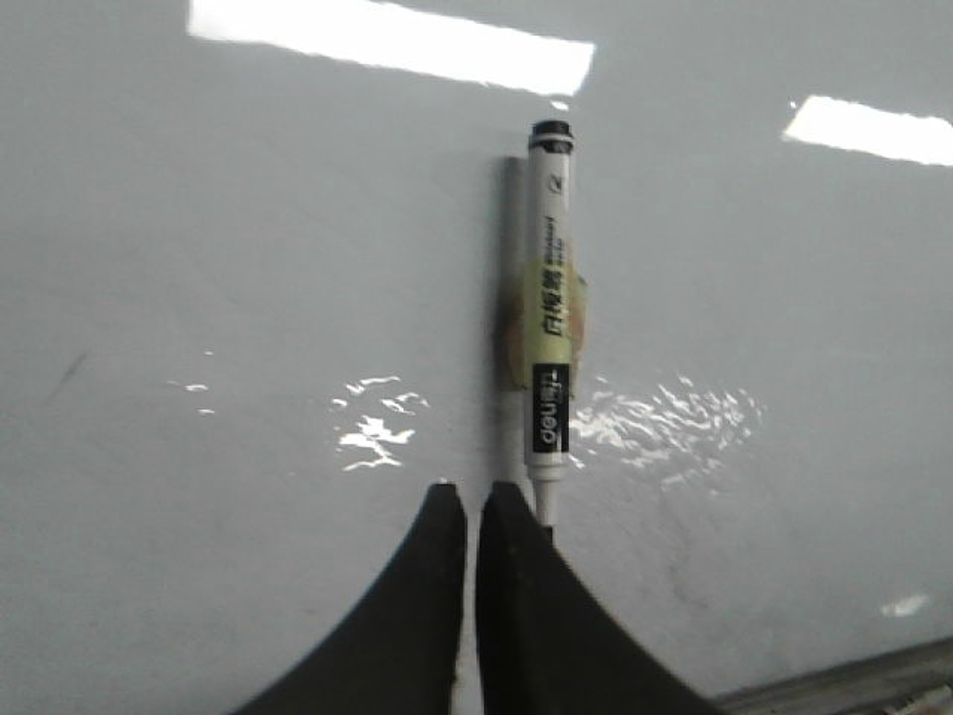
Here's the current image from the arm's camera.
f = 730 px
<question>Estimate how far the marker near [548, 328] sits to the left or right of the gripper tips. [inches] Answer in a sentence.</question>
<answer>Centering the tool tip on the marker near [548, 328] calls for a sideways translation of 1.0 inches right.</answer>
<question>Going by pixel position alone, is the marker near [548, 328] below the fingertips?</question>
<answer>No.</answer>
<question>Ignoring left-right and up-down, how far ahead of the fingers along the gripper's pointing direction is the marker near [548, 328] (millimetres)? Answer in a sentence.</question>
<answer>Depth-wise, along the approach, the marker near [548, 328] lies in front of the fingers by 117 millimetres.</answer>
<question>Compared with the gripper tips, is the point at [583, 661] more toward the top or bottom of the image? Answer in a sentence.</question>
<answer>The point at [583, 661] is nearer the bottom of the image than the gripper tips.</answer>
